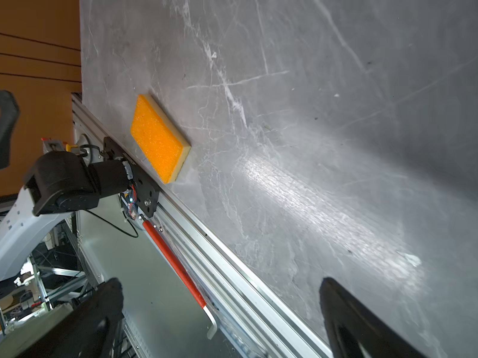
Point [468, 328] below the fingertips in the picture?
Yes.
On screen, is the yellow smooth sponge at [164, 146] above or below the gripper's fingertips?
In the frame, the yellow smooth sponge at [164, 146] is above the gripper's fingertips.
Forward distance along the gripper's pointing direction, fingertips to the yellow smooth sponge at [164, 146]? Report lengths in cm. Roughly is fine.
The yellow smooth sponge at [164, 146]: 21 cm.
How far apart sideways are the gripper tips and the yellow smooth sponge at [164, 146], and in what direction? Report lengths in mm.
Maybe 76 mm to the left.
